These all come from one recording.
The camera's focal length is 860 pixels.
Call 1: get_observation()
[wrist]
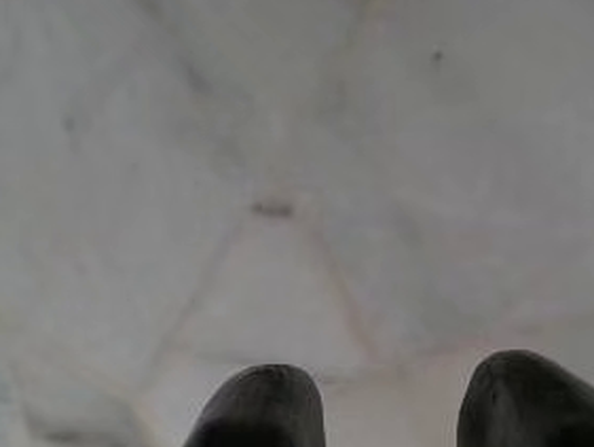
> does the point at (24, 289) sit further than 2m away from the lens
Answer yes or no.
no
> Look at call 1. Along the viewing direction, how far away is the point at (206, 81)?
Approximately 0.778m.
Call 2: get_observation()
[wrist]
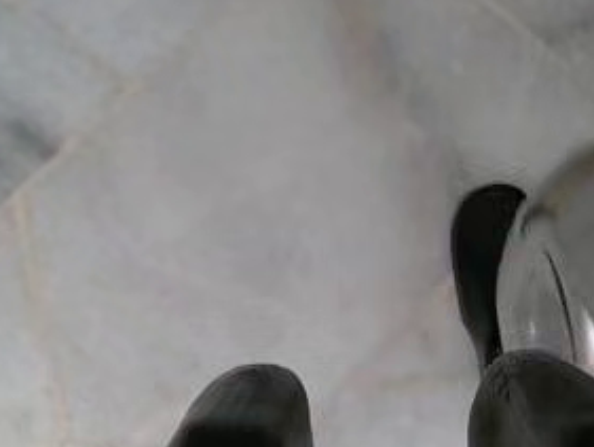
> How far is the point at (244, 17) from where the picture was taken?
I'd say 0.686m.
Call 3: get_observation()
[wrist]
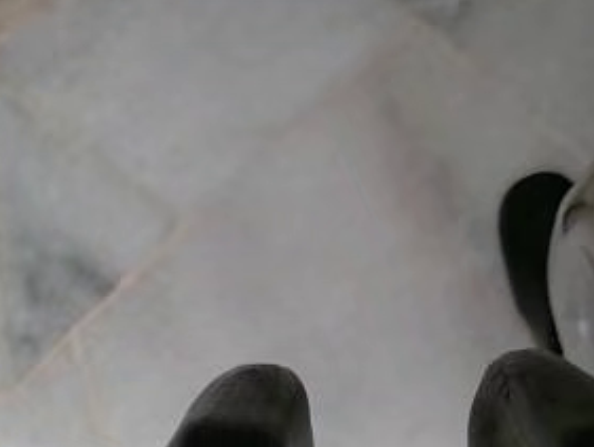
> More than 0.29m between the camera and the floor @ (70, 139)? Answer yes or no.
yes
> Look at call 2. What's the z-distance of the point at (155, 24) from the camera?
Depth: 0.698m.
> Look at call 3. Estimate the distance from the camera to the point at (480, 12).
0.659m or so.
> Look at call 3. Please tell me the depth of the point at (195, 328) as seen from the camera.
0.678m, roughly.
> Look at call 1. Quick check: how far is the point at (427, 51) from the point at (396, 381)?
Estimated: 0.275m.
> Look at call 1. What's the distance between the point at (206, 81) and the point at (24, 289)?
0.246m
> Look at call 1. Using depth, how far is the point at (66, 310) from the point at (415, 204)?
approx 0.319m
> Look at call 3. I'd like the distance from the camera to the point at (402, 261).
I'd say 0.657m.
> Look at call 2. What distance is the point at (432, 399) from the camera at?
0.647m, roughly.
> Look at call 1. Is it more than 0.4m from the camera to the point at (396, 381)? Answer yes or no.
yes
